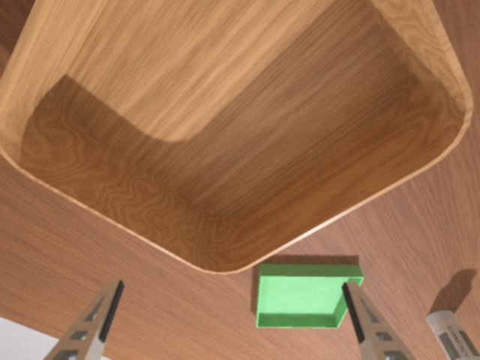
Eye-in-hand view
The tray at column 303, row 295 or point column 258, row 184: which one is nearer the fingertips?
point column 258, row 184
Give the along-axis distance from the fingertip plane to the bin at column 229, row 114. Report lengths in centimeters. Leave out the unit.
16.6
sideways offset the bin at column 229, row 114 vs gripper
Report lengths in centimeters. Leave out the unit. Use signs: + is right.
-0.6
